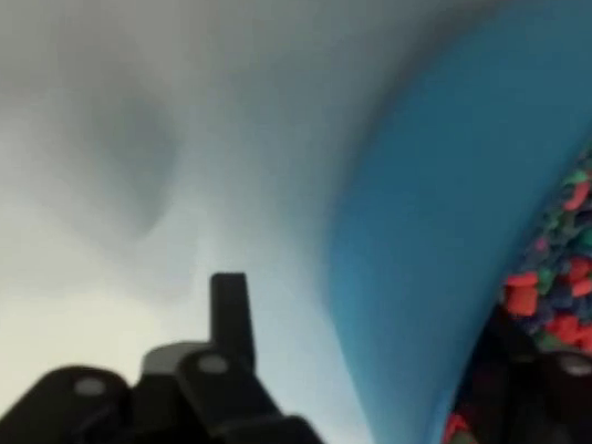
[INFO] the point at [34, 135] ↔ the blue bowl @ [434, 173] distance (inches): 3.0
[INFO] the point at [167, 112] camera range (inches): 6.2
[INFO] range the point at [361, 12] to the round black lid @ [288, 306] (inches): round black lid not found
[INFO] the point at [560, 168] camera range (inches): 5.1
